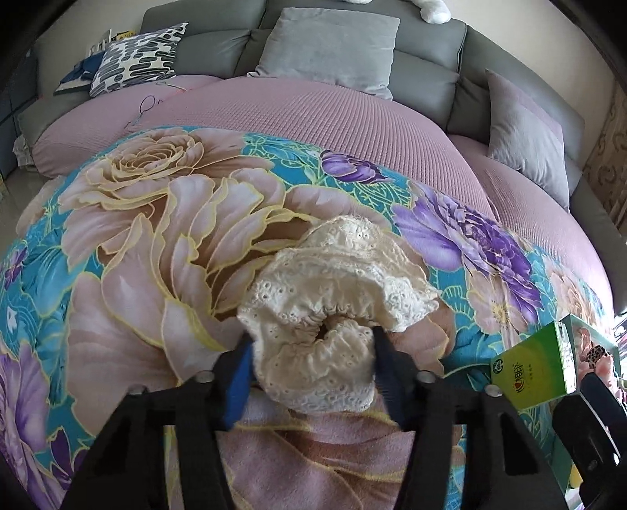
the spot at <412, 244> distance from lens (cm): 18.4
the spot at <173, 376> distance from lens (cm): 9.9
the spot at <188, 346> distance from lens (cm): 10.9
